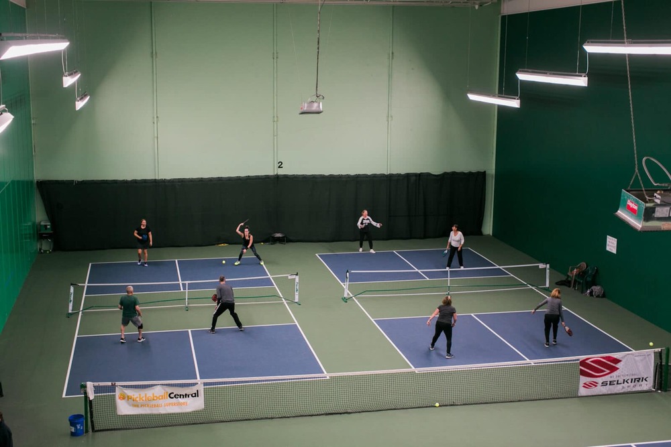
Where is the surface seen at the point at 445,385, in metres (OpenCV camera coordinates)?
(2.03, 2.97, 14.23)

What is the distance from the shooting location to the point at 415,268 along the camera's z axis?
23.4m

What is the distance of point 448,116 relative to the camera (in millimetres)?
27188

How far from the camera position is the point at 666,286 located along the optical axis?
59.7ft

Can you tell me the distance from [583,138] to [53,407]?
601 inches

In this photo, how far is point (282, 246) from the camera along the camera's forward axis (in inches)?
1025

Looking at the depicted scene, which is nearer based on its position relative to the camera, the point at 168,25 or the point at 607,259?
the point at 607,259

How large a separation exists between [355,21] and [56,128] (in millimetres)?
10272

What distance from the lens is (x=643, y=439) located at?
42.2ft

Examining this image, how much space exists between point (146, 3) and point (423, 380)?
15973 millimetres

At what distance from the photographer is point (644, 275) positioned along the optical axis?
1905 centimetres

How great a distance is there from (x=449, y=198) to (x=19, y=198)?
14.2 metres

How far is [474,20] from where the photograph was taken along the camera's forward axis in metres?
26.7

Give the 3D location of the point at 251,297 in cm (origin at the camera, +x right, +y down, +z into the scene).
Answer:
(-217, 193, 2011)

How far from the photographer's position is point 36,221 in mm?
24516

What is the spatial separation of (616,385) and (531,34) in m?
13.3

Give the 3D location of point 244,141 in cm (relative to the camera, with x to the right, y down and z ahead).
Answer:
(-303, -273, 2583)

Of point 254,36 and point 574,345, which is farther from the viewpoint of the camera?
point 254,36

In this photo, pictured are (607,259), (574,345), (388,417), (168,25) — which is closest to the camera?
(388,417)

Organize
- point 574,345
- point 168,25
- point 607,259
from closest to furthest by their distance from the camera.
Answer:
point 574,345 → point 607,259 → point 168,25

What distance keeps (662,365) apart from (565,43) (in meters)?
10.9

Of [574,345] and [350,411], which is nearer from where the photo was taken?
[350,411]

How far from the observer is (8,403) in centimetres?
1378
